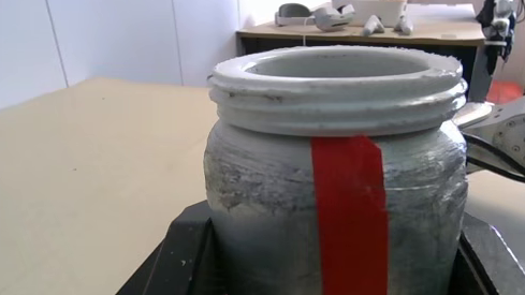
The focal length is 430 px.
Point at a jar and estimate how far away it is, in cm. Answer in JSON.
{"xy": [294, 106], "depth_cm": 5.9}
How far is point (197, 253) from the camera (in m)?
0.071
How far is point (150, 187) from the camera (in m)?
0.423
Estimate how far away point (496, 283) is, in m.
0.063
